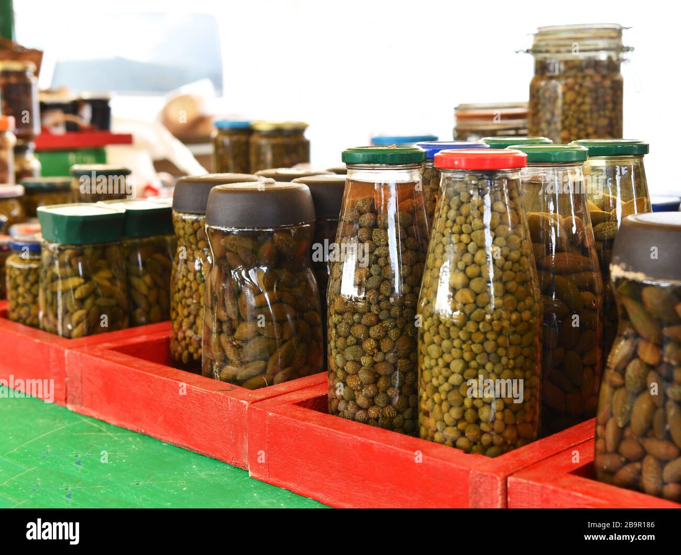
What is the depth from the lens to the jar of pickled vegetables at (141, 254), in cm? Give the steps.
Edge pixels: (134, 199), (150, 323)
True span across the line of sight ≈ 18.9 cm
Span in the image = sqrt((150 - 134)^2 + (323 - 199)^2) = 125 px
Focal length ≈ 850 px
Depth = focal length * true span / span in the image = 850 * 18.9 / 125 = 128.5 cm
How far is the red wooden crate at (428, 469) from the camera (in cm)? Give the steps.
Edge pixels: (252, 404), (565, 450)
True span across the line of sight ≈ 30.1 cm
Span in the image = sqrt((565 - 252)^2 + (450 - 404)^2) = 316 px
Depth = focal length * true span / span in the image = 850 * 30.1 / 316 = 81.0 cm
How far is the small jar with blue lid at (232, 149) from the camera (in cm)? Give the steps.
Edge pixels: (232, 119), (232, 172)
True span across the line of sight ≈ 11.1 cm
Span in the image = 172 - 119 = 53 px
Depth = focal length * true span / span in the image = 850 * 11.1 / 53 = 178.0 cm
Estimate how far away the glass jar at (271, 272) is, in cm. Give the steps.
Edge pixels: (263, 180), (263, 387)
True span across the line of sight ≈ 24.3 cm
Span in the image = 387 - 180 = 207 px
Depth = focal length * true span / span in the image = 850 * 24.3 / 207 = 99.8 cm
